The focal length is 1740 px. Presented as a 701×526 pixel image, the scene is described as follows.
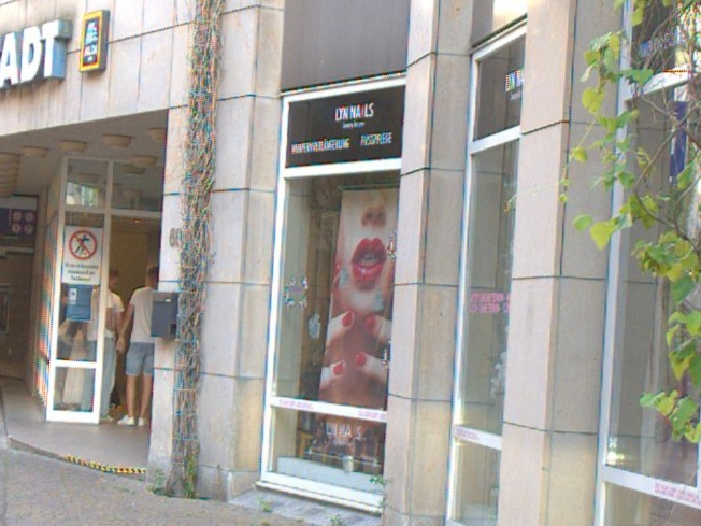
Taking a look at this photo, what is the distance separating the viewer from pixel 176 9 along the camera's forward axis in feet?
51.2

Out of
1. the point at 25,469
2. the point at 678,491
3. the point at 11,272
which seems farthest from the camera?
the point at 11,272

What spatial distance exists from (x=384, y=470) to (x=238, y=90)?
11.0 ft

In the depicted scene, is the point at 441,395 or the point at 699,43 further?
the point at 441,395

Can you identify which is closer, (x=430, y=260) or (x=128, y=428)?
(x=430, y=260)

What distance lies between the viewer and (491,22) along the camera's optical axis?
11.6 meters

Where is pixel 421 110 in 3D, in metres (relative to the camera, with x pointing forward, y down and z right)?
(12.10, -1.01, 0.49)

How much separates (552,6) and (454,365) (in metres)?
3.23

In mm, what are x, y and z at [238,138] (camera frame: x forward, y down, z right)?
(14659, -1005, -954)

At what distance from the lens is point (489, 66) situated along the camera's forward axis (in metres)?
12.0

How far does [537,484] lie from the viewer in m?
9.01

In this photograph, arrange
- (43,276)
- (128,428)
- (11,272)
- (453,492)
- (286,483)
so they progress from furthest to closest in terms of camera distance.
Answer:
(11,272), (43,276), (128,428), (286,483), (453,492)

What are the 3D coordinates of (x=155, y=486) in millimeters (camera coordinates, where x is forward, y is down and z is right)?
(15094, 1871, -1708)

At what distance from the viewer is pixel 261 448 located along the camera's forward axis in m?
14.5

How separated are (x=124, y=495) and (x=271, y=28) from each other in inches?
154

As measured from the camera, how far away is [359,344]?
13629mm

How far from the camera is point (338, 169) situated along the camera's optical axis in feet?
45.2

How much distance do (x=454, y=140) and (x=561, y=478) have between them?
139 inches

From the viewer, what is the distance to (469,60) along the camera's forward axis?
11849 millimetres

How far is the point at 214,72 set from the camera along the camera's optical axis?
1482 cm

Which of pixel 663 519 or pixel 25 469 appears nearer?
pixel 663 519

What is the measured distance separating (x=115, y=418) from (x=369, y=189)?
861 cm

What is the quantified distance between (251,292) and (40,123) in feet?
15.7
